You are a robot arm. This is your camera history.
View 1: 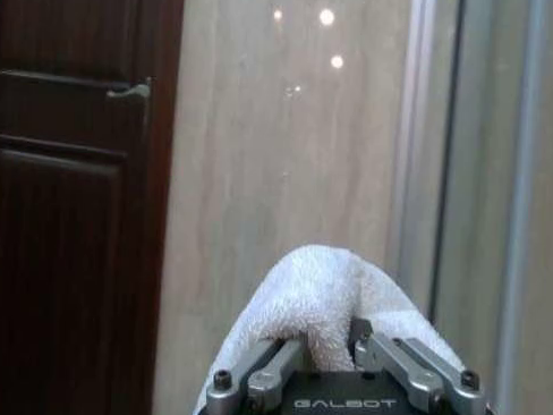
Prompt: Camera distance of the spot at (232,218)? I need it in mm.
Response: ~868mm

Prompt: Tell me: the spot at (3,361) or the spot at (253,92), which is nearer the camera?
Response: the spot at (253,92)

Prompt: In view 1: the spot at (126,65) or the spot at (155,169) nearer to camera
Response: the spot at (155,169)

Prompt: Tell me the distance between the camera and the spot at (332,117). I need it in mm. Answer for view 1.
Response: ~813mm

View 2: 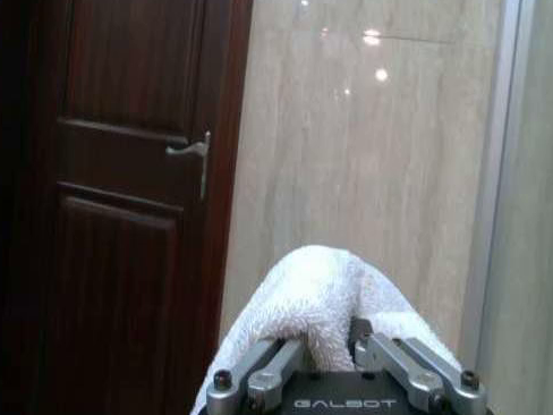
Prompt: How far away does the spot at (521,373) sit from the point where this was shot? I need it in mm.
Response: ~646mm

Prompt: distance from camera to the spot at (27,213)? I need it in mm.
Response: ~1192mm

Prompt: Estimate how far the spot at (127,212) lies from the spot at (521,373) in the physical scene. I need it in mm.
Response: ~996mm

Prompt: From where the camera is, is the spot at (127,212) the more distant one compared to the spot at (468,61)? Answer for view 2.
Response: yes

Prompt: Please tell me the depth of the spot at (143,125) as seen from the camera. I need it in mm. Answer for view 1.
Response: ~1036mm

